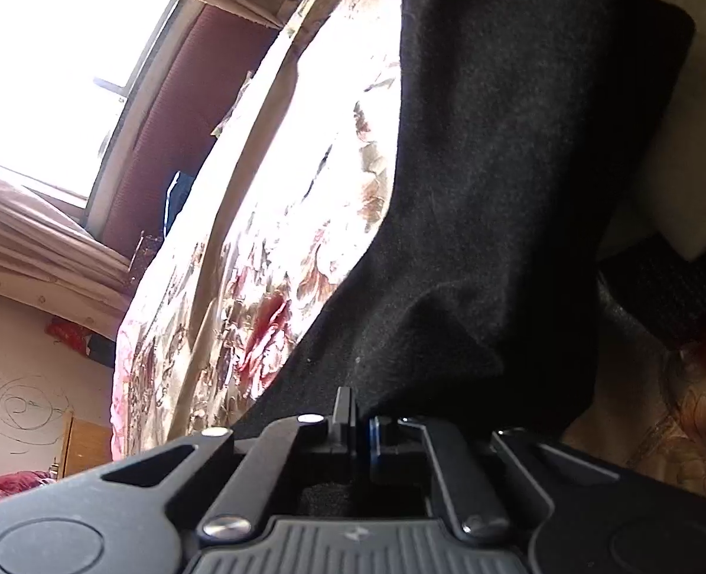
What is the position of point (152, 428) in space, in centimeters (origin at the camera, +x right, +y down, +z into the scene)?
(-34.2, 24.0, 66.4)

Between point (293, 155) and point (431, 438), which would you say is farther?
point (293, 155)

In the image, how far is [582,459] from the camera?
0.070m

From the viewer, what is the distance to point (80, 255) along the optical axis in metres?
2.013

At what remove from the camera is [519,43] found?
9.0 cm

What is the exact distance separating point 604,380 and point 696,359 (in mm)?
36

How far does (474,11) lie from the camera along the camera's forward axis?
0.316 feet

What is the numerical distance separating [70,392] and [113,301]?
585 mm

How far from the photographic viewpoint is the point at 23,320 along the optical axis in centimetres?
210.5

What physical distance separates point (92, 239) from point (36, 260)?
37.3 cm

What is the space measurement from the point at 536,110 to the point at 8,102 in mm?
2760

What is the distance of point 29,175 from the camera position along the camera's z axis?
198.5 centimetres

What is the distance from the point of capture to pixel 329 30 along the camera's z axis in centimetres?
53.9

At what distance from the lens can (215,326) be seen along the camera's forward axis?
0.561 meters

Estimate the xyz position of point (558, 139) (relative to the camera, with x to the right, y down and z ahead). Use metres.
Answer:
(0.046, -0.033, 0.086)

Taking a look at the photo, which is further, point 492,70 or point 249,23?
point 249,23

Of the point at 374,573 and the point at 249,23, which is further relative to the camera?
the point at 249,23
